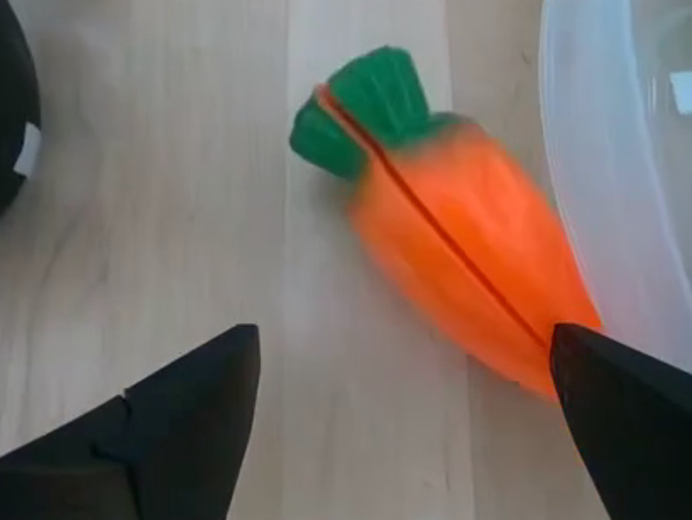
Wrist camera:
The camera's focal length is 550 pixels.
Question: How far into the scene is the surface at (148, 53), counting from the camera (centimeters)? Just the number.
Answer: 16.2

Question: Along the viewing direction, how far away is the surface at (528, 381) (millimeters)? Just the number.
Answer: 117

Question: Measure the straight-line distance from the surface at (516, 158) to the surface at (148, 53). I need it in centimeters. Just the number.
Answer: 11.1

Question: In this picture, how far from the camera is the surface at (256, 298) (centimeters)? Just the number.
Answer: 14.5

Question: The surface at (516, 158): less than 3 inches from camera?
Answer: no

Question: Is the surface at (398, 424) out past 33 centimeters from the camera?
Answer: no

